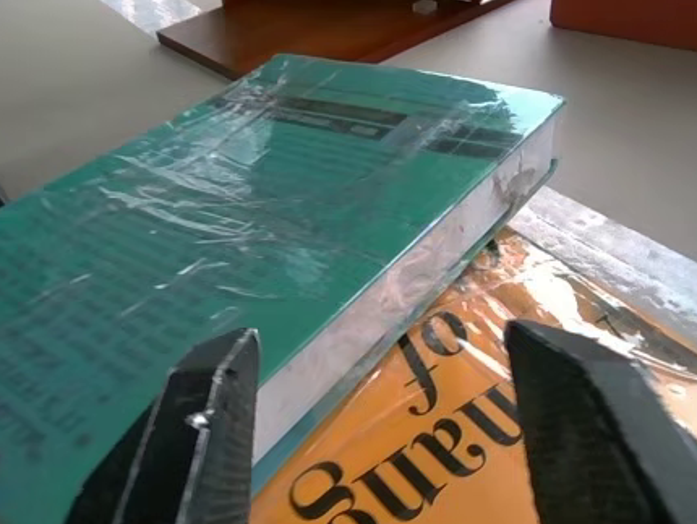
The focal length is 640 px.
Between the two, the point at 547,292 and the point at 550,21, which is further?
the point at 550,21

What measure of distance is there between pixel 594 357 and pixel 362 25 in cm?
41.3

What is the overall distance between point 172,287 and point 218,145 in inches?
3.72

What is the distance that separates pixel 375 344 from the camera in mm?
199

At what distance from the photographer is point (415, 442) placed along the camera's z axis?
0.588 ft

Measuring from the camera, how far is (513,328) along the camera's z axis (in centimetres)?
10.7

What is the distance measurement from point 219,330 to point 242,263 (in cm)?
3.0

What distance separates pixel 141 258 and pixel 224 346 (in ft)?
0.419

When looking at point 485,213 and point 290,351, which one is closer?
point 290,351

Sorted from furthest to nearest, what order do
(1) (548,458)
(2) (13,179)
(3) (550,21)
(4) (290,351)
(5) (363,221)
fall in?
(3) (550,21) → (2) (13,179) → (5) (363,221) → (4) (290,351) → (1) (548,458)

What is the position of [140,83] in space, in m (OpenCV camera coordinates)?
(-0.144, -0.123, 0.434)

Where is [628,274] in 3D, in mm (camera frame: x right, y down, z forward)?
(110, 5, 256)

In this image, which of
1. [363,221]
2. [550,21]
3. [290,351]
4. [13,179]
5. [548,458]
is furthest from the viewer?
[550,21]

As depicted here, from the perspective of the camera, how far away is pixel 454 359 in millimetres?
202

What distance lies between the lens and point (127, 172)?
0.260 m

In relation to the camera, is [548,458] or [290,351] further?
[290,351]

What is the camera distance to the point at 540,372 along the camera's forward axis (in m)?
0.093

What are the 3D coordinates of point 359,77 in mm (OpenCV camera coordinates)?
(5, -86, 299)

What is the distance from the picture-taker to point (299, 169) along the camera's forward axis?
0.795 feet

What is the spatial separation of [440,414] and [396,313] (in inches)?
1.38

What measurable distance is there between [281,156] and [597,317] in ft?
0.428

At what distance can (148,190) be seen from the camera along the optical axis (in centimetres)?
24.6

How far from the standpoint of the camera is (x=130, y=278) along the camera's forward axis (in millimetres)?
201
